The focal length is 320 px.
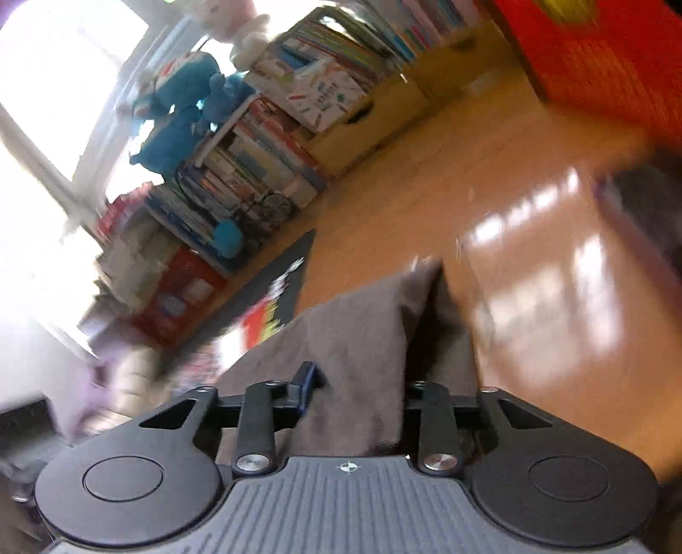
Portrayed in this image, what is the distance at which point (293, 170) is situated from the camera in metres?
0.611

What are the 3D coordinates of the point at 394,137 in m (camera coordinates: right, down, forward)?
(0.081, -0.289, 0.519)

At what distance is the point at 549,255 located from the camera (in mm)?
163

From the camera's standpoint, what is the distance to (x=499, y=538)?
0.119ft

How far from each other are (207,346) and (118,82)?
2.559 ft

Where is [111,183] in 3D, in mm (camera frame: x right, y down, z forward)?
(-763, -368, 772)

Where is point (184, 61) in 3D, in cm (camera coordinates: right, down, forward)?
(-33.0, -47.8, 44.8)

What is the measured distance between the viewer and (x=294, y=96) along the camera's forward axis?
18.84 inches

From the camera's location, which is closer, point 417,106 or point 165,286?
point 417,106

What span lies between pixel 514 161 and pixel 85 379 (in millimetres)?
791

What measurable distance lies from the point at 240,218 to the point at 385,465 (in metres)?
0.683

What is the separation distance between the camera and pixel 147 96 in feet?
1.564

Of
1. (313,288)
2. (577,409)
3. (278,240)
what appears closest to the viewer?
(577,409)

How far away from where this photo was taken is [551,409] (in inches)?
4.52

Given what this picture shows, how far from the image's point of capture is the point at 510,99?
321 millimetres

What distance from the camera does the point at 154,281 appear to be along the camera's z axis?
636 millimetres

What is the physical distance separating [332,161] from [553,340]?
522 millimetres

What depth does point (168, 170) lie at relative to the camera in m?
0.592

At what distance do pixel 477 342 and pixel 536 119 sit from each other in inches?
10.44

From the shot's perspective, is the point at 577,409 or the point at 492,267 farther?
the point at 492,267

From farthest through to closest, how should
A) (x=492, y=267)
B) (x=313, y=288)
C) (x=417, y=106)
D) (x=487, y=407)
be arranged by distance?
1. (x=417, y=106)
2. (x=313, y=288)
3. (x=492, y=267)
4. (x=487, y=407)

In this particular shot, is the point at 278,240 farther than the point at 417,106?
Yes

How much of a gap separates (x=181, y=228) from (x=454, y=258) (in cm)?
64.3
